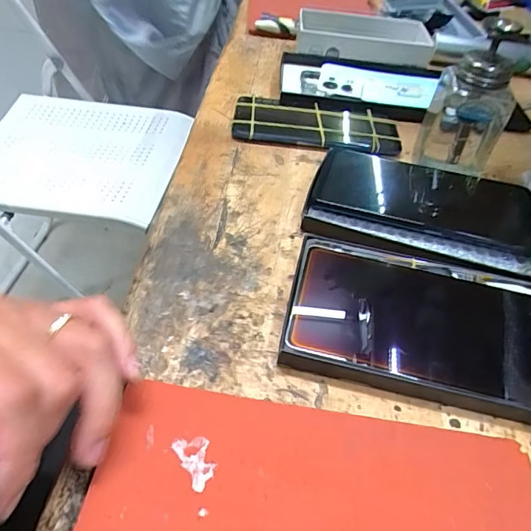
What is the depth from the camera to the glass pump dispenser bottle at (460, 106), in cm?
37.1
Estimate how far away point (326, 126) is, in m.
0.430
